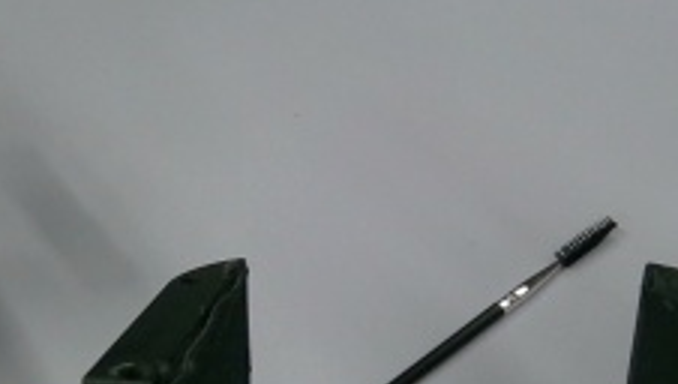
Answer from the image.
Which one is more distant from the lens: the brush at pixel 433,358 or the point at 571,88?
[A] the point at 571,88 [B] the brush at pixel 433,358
A
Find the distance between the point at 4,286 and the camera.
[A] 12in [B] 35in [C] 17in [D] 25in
A
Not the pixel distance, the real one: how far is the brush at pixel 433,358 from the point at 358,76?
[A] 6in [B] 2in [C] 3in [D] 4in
A
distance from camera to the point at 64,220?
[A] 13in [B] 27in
A
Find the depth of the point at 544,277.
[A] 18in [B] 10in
B
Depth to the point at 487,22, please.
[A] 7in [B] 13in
B
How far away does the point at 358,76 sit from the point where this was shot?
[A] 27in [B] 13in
B
